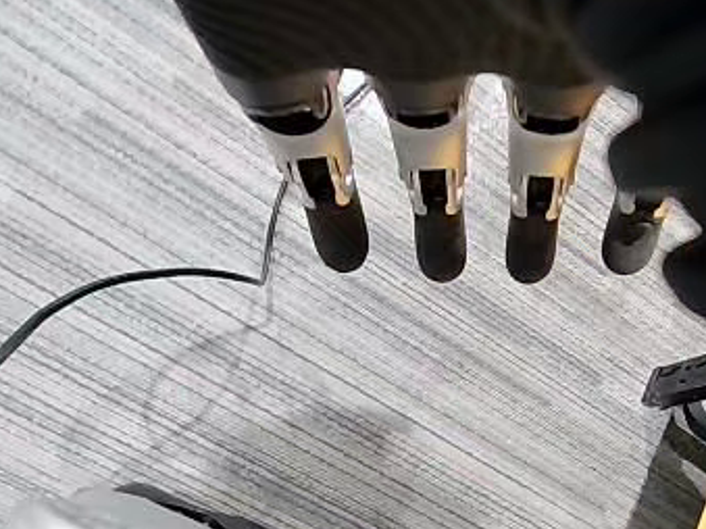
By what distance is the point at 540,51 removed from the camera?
0.087 m

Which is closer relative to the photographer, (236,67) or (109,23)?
(236,67)

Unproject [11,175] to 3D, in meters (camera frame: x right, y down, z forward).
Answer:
(-0.269, -0.065, 0.595)

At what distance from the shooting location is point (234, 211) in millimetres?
629

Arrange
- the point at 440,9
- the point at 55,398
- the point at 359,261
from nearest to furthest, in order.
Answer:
the point at 440,9 < the point at 359,261 < the point at 55,398

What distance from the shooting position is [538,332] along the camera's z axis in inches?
26.31

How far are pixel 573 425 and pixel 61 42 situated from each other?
59.6cm

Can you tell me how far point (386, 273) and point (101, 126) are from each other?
0.901 feet

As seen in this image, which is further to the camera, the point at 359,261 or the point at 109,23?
the point at 109,23

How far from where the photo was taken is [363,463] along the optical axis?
581 millimetres

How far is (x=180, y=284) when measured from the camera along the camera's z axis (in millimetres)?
597

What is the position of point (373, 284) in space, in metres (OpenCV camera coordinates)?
(0.022, 0.021, 0.641)

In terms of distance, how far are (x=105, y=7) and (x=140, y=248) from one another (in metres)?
0.222

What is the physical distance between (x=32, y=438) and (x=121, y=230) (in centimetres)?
18.5

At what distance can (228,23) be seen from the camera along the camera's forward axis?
9.2 centimetres

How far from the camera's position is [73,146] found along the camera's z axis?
61.5 cm

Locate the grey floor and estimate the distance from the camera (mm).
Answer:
[107,105], 633 mm

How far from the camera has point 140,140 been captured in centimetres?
63.0
